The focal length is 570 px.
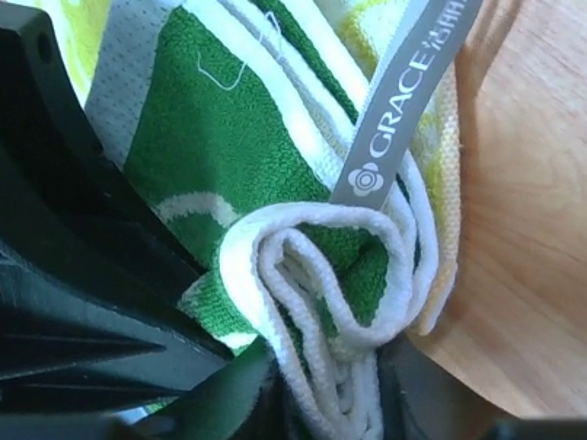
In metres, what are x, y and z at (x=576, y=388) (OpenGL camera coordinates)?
(0.063, -0.037, -0.119)

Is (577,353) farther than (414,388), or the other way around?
(577,353)

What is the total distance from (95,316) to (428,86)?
104 mm

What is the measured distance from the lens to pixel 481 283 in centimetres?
13.0

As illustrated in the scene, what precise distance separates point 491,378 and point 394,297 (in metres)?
0.039

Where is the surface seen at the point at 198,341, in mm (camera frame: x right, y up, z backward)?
(-26, -34, -159)

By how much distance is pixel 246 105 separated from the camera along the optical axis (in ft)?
0.472

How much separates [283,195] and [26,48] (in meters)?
0.070

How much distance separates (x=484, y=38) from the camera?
0.361ft

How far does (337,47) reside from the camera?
0.129m

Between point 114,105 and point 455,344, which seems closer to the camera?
point 455,344

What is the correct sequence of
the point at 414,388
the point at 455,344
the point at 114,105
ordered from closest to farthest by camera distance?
the point at 414,388 < the point at 455,344 < the point at 114,105

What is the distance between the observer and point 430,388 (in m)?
0.090

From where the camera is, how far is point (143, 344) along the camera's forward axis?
16.0 centimetres

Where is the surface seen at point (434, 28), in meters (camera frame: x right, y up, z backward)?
(0.027, 0.036, -0.107)

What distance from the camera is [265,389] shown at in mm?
97

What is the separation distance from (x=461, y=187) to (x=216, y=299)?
2.83 inches

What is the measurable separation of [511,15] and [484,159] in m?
0.029

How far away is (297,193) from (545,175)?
55 mm

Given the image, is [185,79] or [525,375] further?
[185,79]

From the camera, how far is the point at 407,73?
0.365ft

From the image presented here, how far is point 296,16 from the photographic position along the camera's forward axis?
0.436ft

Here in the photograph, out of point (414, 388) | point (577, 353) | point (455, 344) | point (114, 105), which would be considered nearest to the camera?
point (414, 388)
